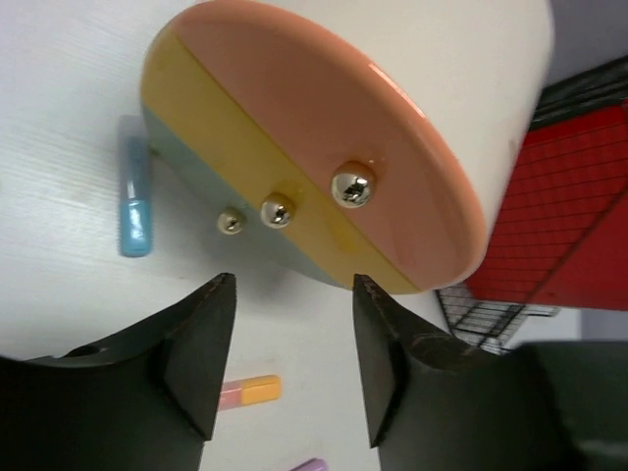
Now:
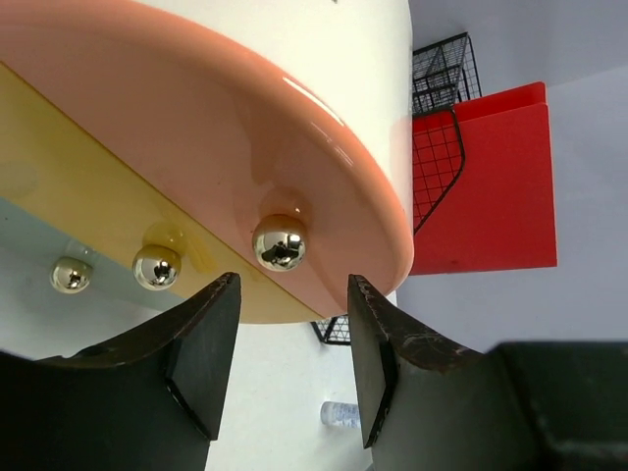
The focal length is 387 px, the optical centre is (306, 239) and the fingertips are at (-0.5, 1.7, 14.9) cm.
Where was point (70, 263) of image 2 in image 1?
[231, 212]
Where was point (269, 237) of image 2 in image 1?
[342, 178]
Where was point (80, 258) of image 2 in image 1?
[239, 210]
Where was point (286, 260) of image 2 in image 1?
[353, 197]
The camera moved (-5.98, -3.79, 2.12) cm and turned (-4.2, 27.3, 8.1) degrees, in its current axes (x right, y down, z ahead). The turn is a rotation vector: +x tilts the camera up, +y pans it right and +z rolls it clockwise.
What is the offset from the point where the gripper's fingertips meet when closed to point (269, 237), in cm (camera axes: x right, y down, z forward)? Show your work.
Match in image 1: (342, 178)
Lens distortion: small
Without the rotation = (342, 178) rotated by (4.2, -27.3, -8.1) degrees = (137, 151)
Shift in x = 137 − 269 = -132 px
Pixels from centre = 137 − 306 = -169 px
Depth = (focal length × move right − pixels from centre × move ahead) ÷ shift = (387 × (-5.98) − (-169) × 2.12) ÷ (-132) = (-2314.26 − (-358.28)) ÷ (-132) = -1955.98 ÷ (-132) = 14.8 cm
Right of the camera = (x − centre x) × depth ÷ focal length = (269 − 306) × 14.8 ÷ 387 = -1.4 cm
Down from the camera = (y − centre y) × depth ÷ focal length = (237 − 239) × 14.8 ÷ 387 = -0.1 cm
From the fingertips = (right, down, depth) − fingertips = (-1.4, -0.1, 14.8) − (-0.5, 1.7, 14.9) = (-0.9, -1.8, -0.1) cm
Is that point where the fingertips would close? maybe
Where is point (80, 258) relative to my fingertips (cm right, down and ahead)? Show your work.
Match in image 1: (239, 210)
Lens distortion: small
Without the rotation = (239, 210) rotated by (4.2, -27.3, -8.1) degrees = (5, 198)
Shift in x = 5 − 80 = -75 px
Pixels from centre = 5 − 306 = -301 px
Depth = (focal length × move right − pixels from centre × move ahead) ÷ shift = (387 × (-5.98) − (-301) × 2.12) ÷ (-75) = (-2314.26 − (-638.12)) ÷ (-75) = -1676.14 ÷ (-75) = 22.3 cm
Right of the camera ≈ -13.2 cm
Down from the camera ≈ 1.1 cm
From the fingertips = (right, down, depth) − fingertips = (-13.2, 1.1, 22.3) − (-0.5, 1.7, 14.9) = (-12.7, -0.6, 7.4) cm
Is that point where the fingertips would close? no
